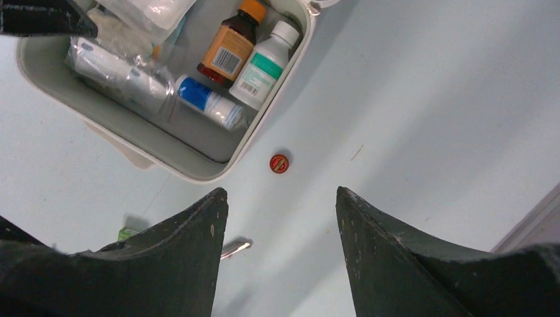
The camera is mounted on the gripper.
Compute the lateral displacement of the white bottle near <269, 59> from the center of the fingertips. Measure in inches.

0.6 left

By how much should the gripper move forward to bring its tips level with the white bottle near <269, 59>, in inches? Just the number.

8.0

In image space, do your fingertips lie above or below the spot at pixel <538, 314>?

above

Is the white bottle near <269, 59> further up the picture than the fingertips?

yes

